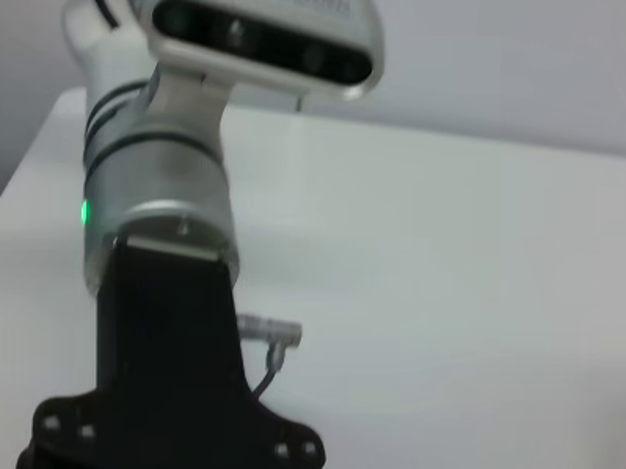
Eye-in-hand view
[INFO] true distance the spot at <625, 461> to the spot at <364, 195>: 0.282m.
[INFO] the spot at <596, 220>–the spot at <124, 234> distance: 0.485m.
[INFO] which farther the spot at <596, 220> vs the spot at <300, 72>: The spot at <596, 220>.
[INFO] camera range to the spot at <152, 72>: 0.375m.
